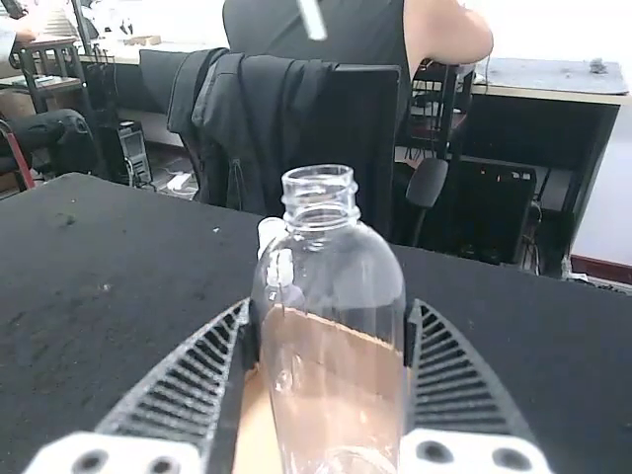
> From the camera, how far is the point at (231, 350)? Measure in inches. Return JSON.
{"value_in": 4.3}
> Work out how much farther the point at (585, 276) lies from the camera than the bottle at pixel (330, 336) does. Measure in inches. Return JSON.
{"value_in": 60.8}
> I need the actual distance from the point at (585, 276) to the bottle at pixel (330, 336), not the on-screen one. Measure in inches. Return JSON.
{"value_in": 72.9}
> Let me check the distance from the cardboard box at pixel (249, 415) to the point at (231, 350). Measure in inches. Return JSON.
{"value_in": 9.0}
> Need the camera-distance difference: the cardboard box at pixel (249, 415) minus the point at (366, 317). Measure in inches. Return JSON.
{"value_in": 7.7}
